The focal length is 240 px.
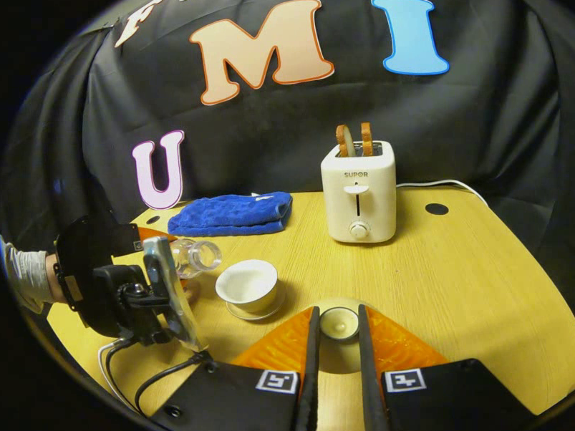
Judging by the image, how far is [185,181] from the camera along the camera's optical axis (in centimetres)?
78.0

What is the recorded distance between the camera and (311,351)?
9.2cm

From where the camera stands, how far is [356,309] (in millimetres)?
136

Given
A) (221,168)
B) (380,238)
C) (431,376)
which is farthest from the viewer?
(221,168)

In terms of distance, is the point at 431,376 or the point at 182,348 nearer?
the point at 431,376

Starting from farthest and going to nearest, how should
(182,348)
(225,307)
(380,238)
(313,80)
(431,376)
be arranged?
(313,80)
(380,238)
(225,307)
(182,348)
(431,376)

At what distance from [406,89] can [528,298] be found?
547mm

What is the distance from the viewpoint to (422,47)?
1.077 feet

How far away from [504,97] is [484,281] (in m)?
0.511

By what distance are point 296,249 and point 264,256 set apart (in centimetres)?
6.4

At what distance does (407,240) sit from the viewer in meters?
0.371

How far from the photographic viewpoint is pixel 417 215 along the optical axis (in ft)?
1.418

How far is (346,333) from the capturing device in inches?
4.77

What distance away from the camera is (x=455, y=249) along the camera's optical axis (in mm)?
309

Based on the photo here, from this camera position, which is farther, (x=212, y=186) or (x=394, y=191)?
(x=212, y=186)

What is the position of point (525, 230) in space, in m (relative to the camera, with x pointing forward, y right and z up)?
(0.392, 0.673, -0.053)

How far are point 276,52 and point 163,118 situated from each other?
450mm

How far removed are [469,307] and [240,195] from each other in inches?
26.02

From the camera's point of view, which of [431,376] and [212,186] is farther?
[212,186]

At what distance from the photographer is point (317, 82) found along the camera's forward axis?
48.4 centimetres

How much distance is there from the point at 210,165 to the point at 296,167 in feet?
0.977

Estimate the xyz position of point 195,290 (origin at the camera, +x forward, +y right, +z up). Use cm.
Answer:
(37.2, -17.1, -14.8)

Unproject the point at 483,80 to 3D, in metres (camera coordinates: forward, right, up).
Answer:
(0.299, 0.434, 0.377)
